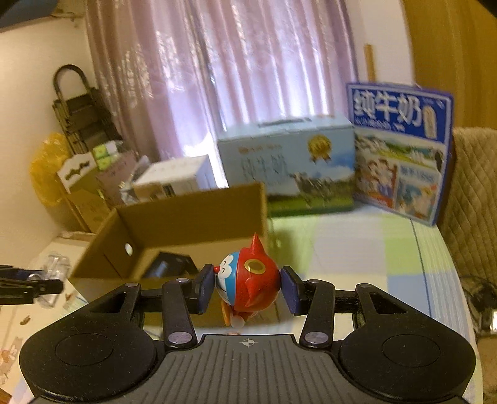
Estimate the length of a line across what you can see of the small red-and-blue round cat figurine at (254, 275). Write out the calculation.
Real size ≈ 3.7 cm
Opposite edges: (222, 300), (273, 261)
Apparent size = √((273 - 222)² + (300 - 261)²) = 64 px
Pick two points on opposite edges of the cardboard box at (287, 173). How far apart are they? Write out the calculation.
Real size ≈ 20.6 cm
Opposite edges: (284, 120), (291, 214)
Apparent size = √((291 - 284)² + (214 - 120)²) = 94 px
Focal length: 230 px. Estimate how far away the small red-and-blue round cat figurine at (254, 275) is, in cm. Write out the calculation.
Distance = focal length · real size / apparent size = 230 · 3.7 / 64 = 13.3 cm
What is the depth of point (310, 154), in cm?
42.7
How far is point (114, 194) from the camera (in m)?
1.104
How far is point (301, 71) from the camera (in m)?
1.086
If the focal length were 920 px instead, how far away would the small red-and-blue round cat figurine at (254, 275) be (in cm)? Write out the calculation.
Distance = focal length · real size / apparent size = 920 · 3.7 / 64 = 53.2 cm
